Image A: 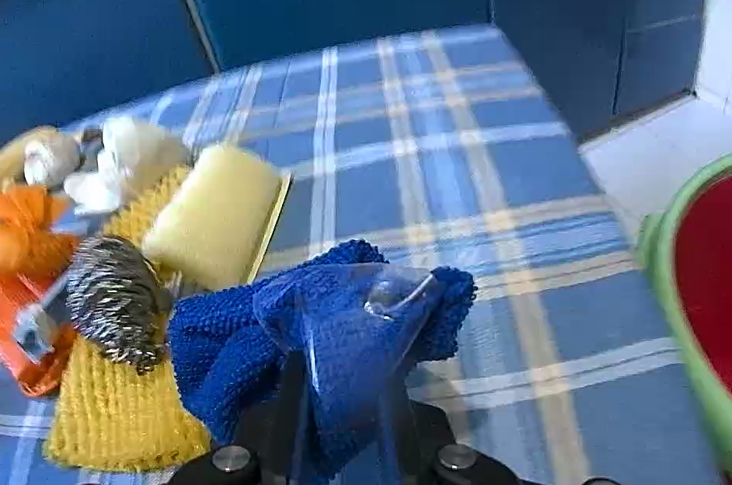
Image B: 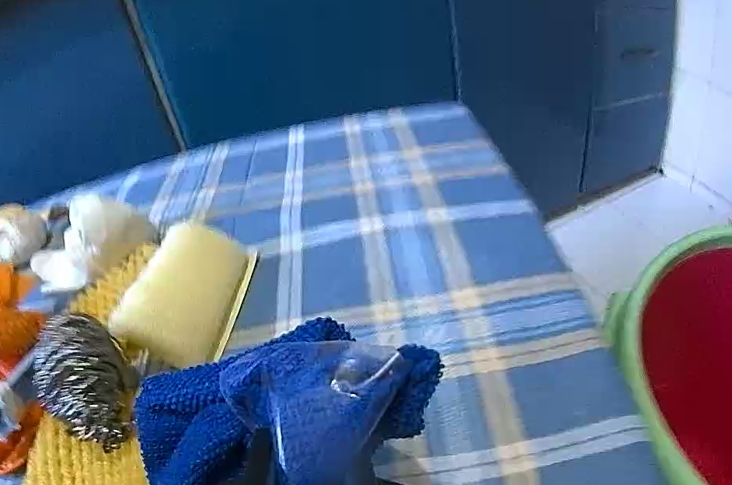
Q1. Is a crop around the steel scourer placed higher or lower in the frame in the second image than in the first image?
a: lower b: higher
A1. a

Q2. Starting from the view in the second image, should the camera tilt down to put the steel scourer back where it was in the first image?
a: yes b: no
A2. a

